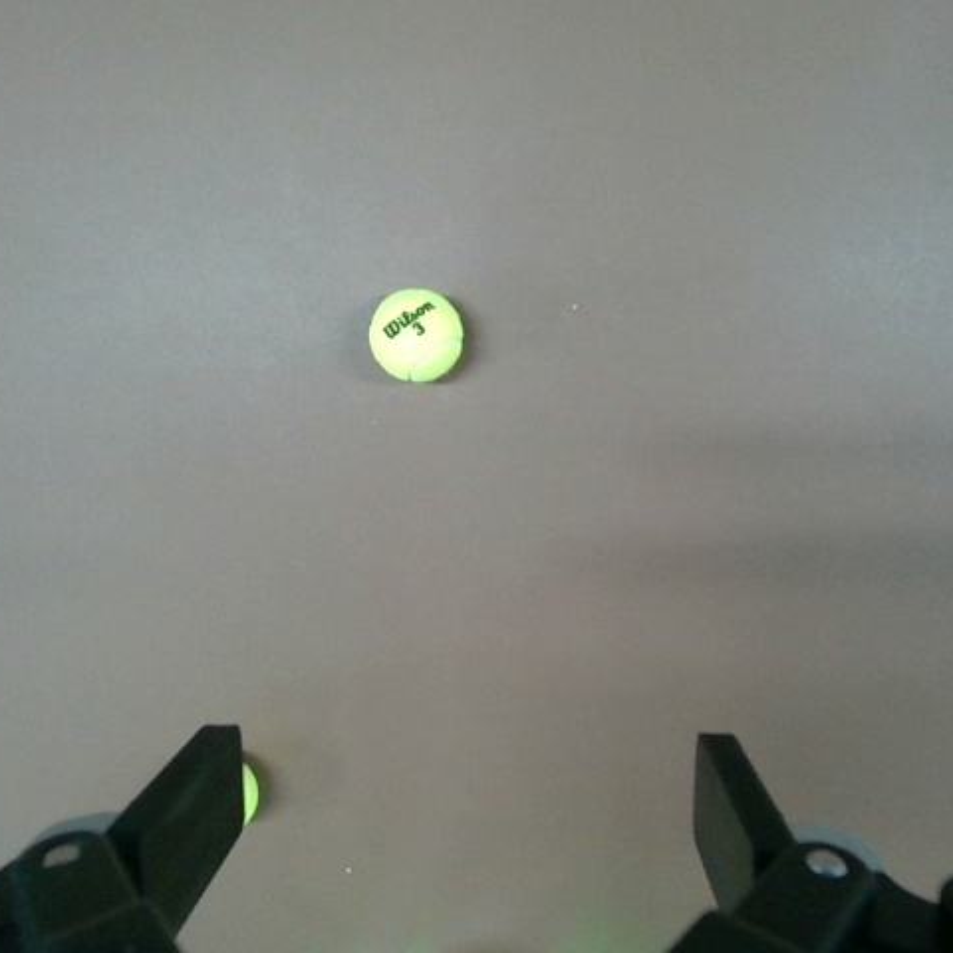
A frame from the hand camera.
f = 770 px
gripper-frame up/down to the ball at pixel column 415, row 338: 133 millimeters up
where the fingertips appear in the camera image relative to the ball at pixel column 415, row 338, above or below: below
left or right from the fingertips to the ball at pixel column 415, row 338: left
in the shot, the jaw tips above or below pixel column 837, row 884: above
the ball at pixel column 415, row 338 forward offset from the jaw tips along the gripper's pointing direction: 401 millimeters
